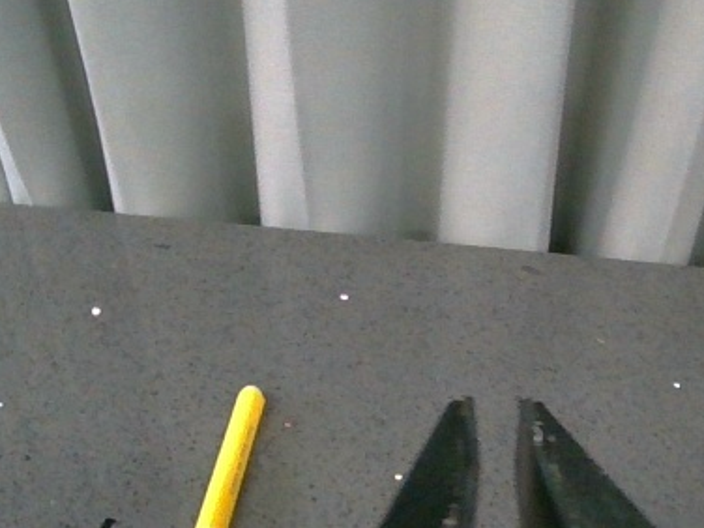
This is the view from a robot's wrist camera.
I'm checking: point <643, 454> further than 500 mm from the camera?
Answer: No
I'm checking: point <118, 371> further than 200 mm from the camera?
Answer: Yes
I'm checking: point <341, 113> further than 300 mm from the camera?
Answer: Yes
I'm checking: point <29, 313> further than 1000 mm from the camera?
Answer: No
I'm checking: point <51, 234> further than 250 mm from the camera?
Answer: Yes
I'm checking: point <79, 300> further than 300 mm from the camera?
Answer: Yes
